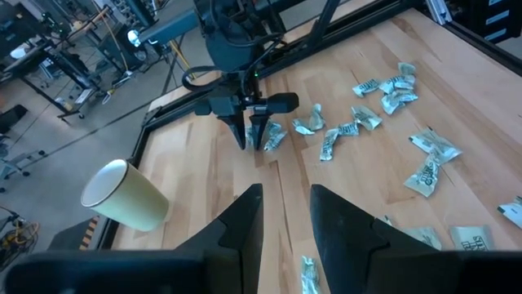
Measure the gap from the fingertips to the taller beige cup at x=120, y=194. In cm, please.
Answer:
39.5 centimetres
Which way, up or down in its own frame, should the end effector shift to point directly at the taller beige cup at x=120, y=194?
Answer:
down
